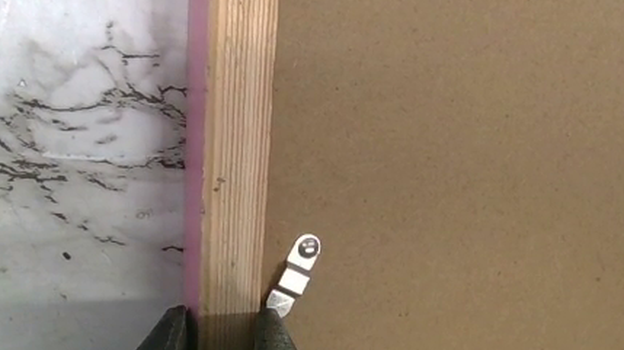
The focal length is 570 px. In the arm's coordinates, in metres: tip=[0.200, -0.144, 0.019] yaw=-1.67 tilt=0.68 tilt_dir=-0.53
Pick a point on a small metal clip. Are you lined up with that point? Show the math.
Small metal clip: pixel (304, 253)
Spot straight below the gripper: (219, 316)
Error right in the image ≈ 0.021 m
Error up in the image ≈ 0.017 m
Image right, in the arm's axes = (cos(yaw), sin(yaw)) = (cos(-1.67), sin(-1.67)) = (-0.099, -0.995)
Image up, in the arm's axes = (-sin(yaw), cos(yaw)) = (0.995, -0.099)
Move = error right * image right + error up * image up = 0.021 * (-0.099, -0.995) + 0.017 * (0.995, -0.099) = (0.015, -0.023) m
Target = tip + move = (0.200, -0.144) + (0.015, -0.023) = (0.215, -0.167) m
Distance to move = sqrt(0.015^2 + (-0.023)^2) = 0.027 m
Lined up (within 0.02 m)? 0.027 >= 0.02, so no
